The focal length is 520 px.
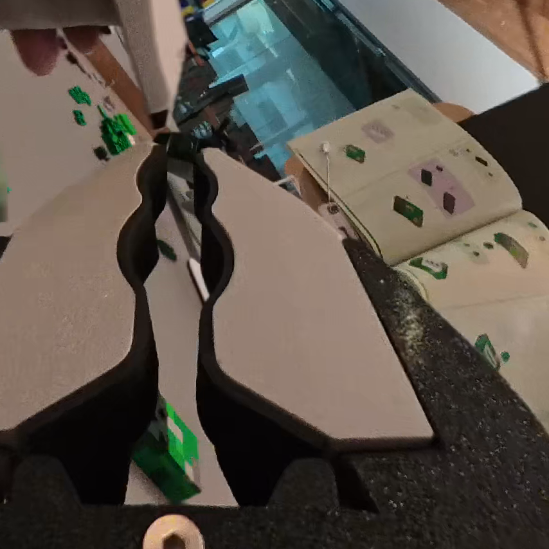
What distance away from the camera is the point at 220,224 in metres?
0.098

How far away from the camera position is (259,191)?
0.108 meters

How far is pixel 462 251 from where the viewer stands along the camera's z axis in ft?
1.787

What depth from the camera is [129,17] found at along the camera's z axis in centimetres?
11.2

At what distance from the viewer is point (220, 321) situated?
3.15 inches

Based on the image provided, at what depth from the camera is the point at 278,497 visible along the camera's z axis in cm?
6.3
